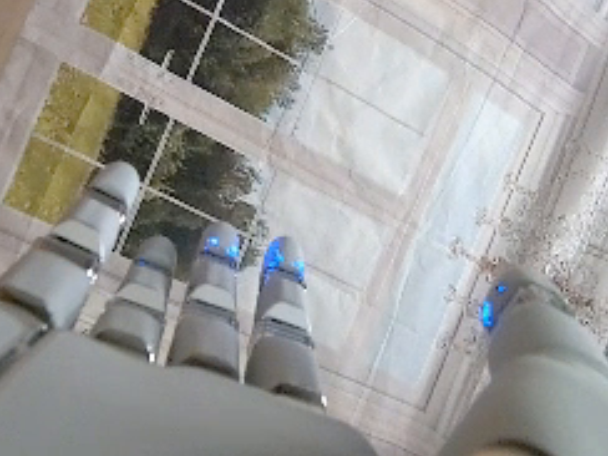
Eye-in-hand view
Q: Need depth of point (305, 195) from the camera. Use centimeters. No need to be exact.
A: 65 cm
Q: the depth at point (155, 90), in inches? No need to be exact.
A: 23 in
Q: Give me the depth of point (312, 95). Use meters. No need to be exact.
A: 0.64 m
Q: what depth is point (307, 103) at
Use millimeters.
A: 643 mm
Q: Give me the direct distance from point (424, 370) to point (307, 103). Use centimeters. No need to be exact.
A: 34 cm
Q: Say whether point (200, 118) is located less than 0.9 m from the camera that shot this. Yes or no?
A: Yes
